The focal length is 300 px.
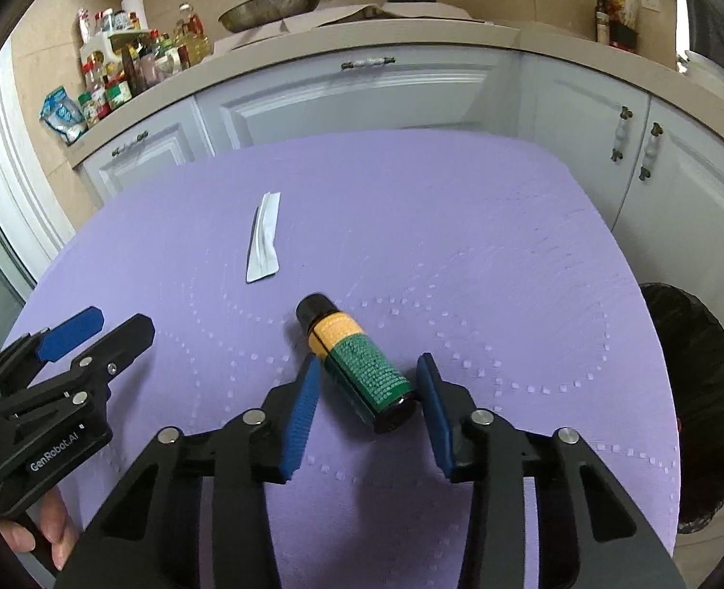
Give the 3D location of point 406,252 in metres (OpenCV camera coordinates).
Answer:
(0.027, -0.026, 0.176)

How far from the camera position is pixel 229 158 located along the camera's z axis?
355 millimetres

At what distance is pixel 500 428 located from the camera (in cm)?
6.9

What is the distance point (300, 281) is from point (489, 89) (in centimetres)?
74.2

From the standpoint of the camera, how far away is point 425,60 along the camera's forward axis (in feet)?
1.648

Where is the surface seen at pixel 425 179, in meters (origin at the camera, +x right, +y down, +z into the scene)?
(0.054, -0.098, 0.233)

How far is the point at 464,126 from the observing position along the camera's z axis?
648 mm

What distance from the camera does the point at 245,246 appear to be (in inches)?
8.09

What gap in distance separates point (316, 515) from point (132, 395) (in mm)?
132

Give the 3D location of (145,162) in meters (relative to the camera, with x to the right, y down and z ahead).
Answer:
(-0.540, -0.320, 0.527)

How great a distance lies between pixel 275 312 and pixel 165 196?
12.16 inches

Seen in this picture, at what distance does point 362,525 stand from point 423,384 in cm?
6.1

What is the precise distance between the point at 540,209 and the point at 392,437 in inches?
7.65

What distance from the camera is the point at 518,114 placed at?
0.620m

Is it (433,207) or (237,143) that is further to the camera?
(237,143)

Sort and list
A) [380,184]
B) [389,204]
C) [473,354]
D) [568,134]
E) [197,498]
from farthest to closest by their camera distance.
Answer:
[568,134] → [380,184] → [389,204] → [473,354] → [197,498]

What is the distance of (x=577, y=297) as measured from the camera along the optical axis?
0.445 ft

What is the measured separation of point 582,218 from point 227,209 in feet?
1.018

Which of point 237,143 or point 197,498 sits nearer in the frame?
point 197,498

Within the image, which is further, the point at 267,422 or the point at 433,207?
the point at 433,207

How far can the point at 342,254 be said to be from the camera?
18.3cm

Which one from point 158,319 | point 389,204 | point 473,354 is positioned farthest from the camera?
point 389,204

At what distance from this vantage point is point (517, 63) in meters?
0.505
